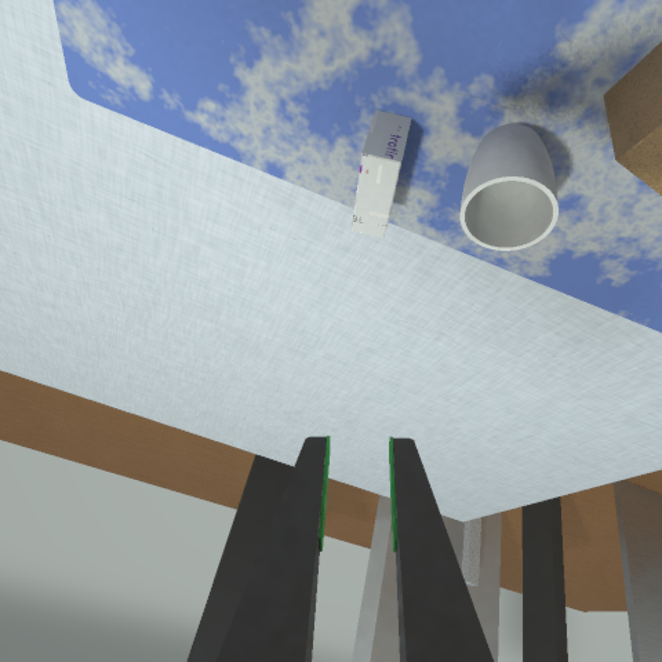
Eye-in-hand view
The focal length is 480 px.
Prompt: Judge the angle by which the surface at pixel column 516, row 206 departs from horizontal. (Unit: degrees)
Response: 83 degrees

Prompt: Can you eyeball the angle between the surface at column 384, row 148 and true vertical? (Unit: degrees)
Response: 0 degrees

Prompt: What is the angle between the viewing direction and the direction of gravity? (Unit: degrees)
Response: 57 degrees

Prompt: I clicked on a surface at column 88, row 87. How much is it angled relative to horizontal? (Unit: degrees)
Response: 0 degrees

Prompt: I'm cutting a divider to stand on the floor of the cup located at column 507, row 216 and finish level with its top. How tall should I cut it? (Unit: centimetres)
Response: 6.3 cm

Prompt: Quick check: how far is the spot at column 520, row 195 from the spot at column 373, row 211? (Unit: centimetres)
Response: 10.7 cm

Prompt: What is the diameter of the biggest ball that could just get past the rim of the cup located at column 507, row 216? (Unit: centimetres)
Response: 5.4 cm

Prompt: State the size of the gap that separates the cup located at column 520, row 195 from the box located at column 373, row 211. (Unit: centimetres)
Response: 4.4 cm

